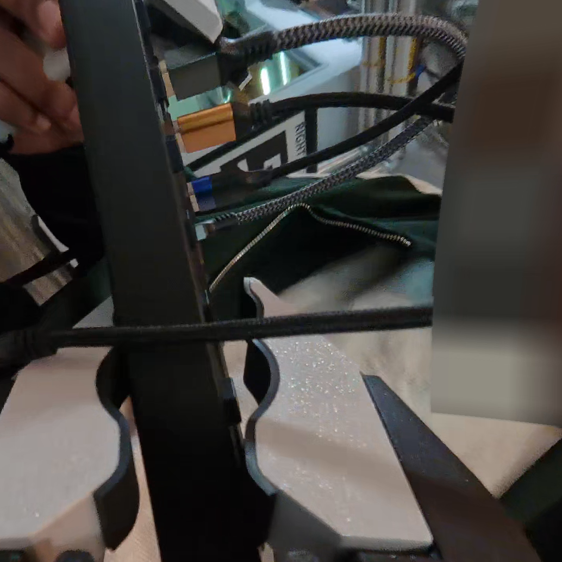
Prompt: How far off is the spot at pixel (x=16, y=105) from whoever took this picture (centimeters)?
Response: about 19.5 centimeters

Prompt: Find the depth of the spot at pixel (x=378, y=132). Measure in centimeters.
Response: about 19.4 centimeters

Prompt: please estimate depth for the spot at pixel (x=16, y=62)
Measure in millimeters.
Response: about 184 millimeters

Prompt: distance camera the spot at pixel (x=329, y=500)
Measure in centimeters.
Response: about 6.8 centimeters

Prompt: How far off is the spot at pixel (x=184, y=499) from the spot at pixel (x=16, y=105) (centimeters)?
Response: about 19.8 centimeters

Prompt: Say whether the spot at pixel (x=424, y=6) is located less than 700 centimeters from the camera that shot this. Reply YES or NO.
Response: YES

